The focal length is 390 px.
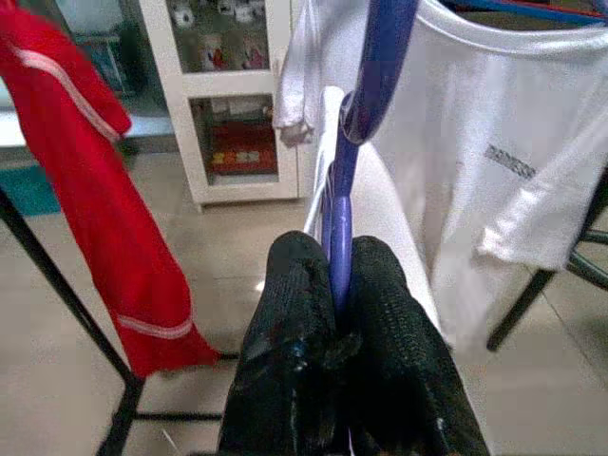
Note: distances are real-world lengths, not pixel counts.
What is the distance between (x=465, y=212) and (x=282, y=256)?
16.99 inches

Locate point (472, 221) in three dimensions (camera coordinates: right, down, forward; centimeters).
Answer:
(20.4, -0.2, 46.5)

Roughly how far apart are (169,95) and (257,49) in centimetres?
27.4

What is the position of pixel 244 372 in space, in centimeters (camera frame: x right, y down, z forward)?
(-0.9, 2.3, 5.9)

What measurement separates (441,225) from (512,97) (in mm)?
183

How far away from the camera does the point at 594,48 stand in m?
0.308

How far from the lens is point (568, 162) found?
37.4cm

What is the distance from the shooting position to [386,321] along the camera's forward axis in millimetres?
64

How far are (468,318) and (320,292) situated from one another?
21.49 inches

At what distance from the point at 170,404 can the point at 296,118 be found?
0.661 metres

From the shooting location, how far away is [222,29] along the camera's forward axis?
1023 millimetres

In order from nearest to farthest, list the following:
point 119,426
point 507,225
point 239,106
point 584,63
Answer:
point 584,63, point 507,225, point 119,426, point 239,106

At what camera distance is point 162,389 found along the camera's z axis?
0.844 meters

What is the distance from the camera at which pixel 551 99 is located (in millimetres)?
346

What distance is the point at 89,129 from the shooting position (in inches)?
13.30

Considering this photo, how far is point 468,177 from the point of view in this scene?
1.416 feet

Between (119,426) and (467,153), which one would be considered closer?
(467,153)

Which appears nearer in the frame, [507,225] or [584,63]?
[584,63]

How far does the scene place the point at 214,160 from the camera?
1361 millimetres

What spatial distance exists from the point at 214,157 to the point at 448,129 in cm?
107.1

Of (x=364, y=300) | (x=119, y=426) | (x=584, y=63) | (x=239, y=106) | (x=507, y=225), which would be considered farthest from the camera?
(x=239, y=106)

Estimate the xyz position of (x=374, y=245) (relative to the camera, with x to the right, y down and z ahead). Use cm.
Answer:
(1.6, 0.5, 8.5)

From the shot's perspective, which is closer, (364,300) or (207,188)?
(364,300)
